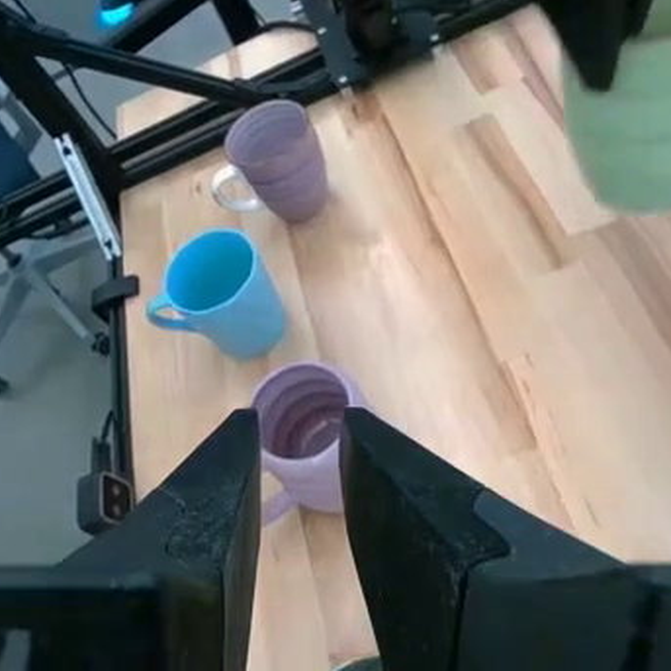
A graduated filter darkens the photo progressively toward its bottom edge. Which of the white handle at (239, 204) or the bright blue ceramic mug at (243, 306) gets darkened more?
the bright blue ceramic mug
In OpenGL-style texture coordinates with v = 0 at the bottom of the image, which has the greater v, the white handle at (239, 204) or the bright blue ceramic mug at (243, 306)?
the white handle
